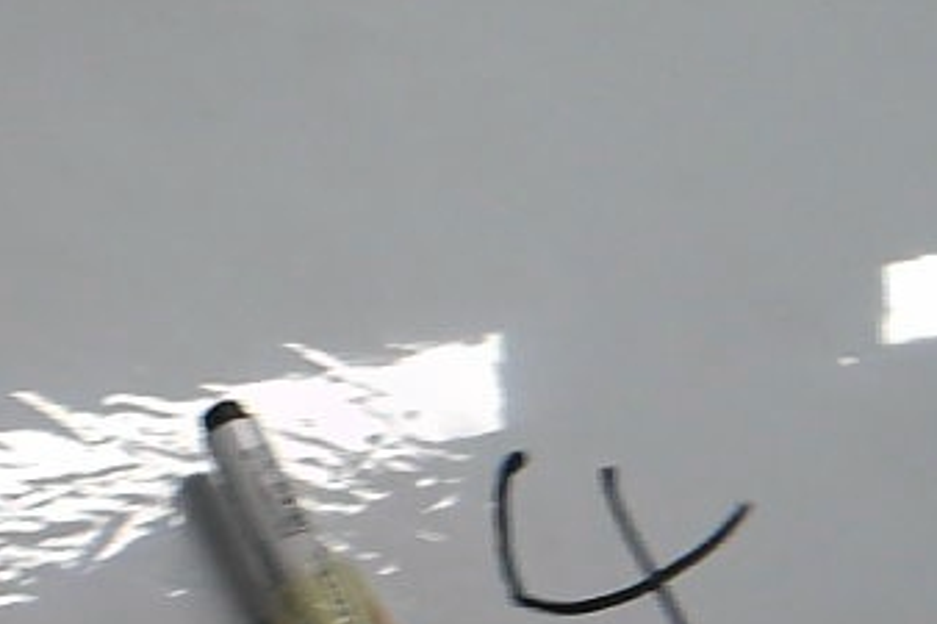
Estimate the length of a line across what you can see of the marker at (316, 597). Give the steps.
Actual span ≈ 2.5 cm
Edge pixels: (267, 620), (361, 577)
Span in the image = √((361 - 267)² + (620 - 577)²) = 103 px
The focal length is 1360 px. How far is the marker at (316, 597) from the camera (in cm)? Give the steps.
Distance = focal length · actual span / span in the image = 1360 · 2.5 / 103 = 33.0 cm
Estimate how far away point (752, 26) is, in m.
0.504
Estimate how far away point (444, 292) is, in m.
0.411
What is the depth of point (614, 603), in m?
0.373
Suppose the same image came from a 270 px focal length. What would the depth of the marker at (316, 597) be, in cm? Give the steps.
Distance = focal length · actual span / span in the image = 270 · 2.5 / 103 = 6.6 cm
